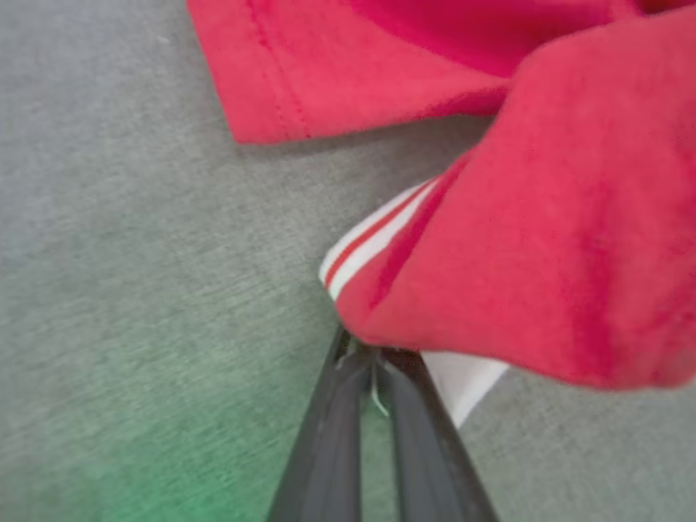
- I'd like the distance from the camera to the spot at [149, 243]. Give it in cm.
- 10.3 cm
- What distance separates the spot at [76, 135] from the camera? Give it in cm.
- 11.0 cm
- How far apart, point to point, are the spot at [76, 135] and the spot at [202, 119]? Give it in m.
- 0.038 m
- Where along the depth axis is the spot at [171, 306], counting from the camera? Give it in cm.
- 10.0 cm
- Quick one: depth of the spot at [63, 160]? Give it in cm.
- 10.8 cm
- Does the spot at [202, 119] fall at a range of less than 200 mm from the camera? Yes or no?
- yes
